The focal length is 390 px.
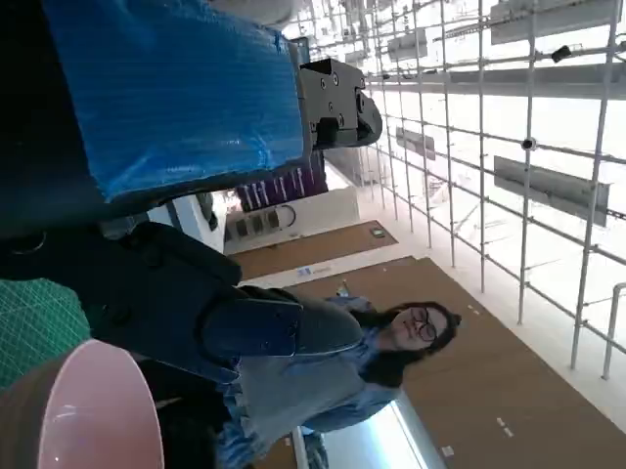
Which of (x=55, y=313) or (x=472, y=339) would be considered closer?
(x=55, y=313)

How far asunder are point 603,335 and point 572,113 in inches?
60.27

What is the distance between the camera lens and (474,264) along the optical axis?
3.790 meters

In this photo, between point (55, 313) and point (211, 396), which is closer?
point (55, 313)

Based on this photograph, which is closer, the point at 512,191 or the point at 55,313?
the point at 55,313

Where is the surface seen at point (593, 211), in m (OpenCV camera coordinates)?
(1.873, -0.170, 2.527)

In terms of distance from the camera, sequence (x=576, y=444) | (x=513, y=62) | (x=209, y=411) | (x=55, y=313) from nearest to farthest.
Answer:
1. (x=55, y=313)
2. (x=209, y=411)
3. (x=576, y=444)
4. (x=513, y=62)

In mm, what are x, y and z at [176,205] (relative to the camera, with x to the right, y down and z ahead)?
(-409, -95, 1159)

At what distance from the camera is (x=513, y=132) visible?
10.122ft

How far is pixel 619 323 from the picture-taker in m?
2.514

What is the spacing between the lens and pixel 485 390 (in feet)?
8.025

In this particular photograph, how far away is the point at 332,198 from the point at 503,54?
2.524 meters

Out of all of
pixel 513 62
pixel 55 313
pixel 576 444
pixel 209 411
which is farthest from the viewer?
pixel 513 62

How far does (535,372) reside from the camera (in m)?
2.511

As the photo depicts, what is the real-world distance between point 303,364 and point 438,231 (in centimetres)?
349.5

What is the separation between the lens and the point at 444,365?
267.3cm

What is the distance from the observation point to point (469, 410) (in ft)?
7.649

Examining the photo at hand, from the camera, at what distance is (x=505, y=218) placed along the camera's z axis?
3.448 metres

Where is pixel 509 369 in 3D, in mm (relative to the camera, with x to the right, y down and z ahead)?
(1329, 896, 2564)

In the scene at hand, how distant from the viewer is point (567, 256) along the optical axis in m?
2.856

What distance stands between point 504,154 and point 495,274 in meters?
1.099

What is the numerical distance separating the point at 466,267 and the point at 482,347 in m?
1.170

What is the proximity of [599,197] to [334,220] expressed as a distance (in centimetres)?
293.4
